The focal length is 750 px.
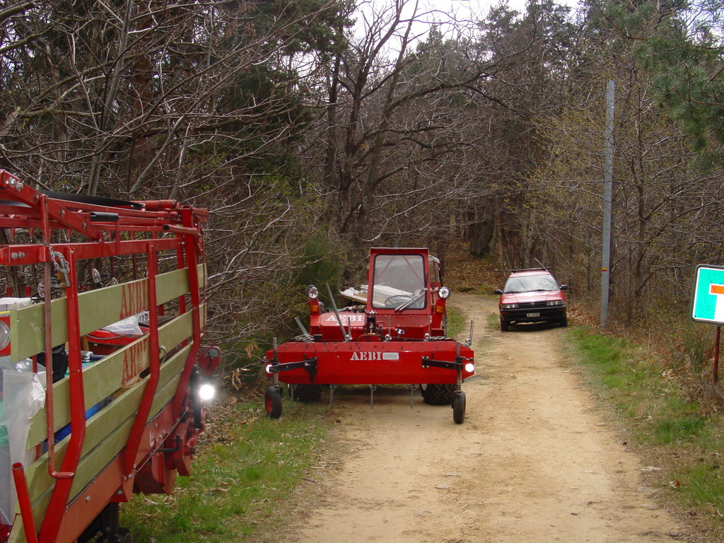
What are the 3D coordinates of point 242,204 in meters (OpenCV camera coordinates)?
(-1.78, -1.00, 11.23)

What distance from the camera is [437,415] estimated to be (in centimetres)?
1055

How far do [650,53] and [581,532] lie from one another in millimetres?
4975

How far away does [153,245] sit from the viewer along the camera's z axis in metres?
4.33

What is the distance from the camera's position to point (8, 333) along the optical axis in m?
2.68

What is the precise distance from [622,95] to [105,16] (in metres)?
12.9

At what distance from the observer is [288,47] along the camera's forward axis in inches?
545

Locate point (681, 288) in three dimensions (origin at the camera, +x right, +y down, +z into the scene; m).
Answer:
(6.66, 0.36, 15.66)

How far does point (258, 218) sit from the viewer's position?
11672mm

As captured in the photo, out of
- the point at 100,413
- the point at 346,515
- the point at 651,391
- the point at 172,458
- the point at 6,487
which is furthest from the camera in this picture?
the point at 651,391

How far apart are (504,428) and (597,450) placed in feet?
4.61

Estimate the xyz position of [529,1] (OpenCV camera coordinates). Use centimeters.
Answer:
(756, -1214, 3378)

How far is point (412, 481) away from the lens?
746cm

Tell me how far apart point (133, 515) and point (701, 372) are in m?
6.95

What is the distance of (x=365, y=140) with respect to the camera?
1947 cm

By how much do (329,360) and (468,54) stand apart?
1193 centimetres

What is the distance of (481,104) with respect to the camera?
2172cm

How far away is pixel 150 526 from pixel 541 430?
18.3 feet

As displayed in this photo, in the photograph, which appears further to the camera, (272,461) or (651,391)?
(651,391)

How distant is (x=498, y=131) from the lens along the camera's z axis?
98.8ft

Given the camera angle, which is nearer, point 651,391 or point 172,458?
point 172,458

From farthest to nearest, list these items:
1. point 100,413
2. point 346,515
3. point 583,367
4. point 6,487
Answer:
point 583,367, point 346,515, point 100,413, point 6,487

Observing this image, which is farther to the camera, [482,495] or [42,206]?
[482,495]
